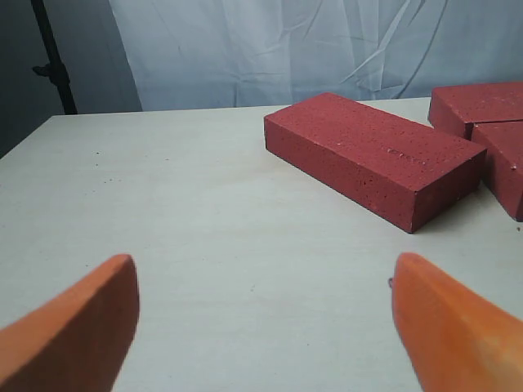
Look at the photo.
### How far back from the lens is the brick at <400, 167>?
approximately 40.5 cm

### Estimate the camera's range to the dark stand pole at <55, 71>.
approximately 78.1 cm

